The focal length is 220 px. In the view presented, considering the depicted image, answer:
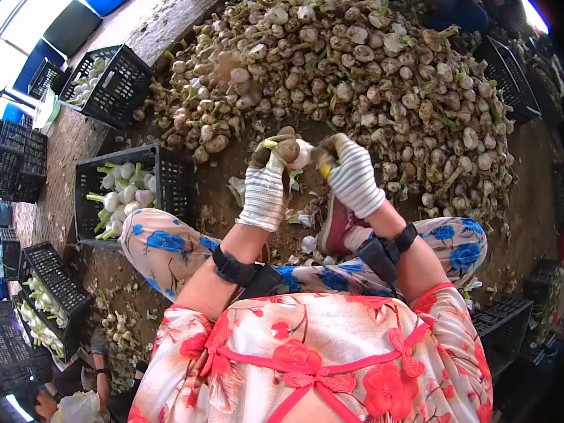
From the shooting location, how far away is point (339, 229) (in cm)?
57.8

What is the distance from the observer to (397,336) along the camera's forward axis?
17.9 cm

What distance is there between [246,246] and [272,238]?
0.384 metres

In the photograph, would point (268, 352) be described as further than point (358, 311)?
No

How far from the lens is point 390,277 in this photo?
0.921ft

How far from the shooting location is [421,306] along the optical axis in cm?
24.6

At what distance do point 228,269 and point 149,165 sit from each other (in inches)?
22.72

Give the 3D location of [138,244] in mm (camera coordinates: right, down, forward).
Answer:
(-244, 60, 312)

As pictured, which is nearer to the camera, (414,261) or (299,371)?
(299,371)

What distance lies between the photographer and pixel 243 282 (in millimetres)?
298

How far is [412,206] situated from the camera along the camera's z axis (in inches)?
24.73

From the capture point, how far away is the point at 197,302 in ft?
0.913

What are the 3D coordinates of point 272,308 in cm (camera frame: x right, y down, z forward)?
(-0.9, 11.1, 23.0)

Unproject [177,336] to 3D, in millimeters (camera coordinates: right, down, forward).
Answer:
(-127, 159, 216)

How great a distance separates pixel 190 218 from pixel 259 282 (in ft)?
1.528

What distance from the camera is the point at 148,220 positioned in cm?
33.2

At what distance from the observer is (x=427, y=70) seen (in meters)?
0.390

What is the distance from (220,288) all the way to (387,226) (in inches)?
9.84

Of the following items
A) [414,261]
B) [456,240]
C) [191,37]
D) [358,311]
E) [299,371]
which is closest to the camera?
[299,371]

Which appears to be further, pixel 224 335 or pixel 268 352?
pixel 224 335

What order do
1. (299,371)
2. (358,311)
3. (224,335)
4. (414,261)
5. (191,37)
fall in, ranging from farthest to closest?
1. (191,37)
2. (414,261)
3. (358,311)
4. (224,335)
5. (299,371)

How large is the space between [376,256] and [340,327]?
0.114 metres

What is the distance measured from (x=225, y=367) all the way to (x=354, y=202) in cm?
25.6
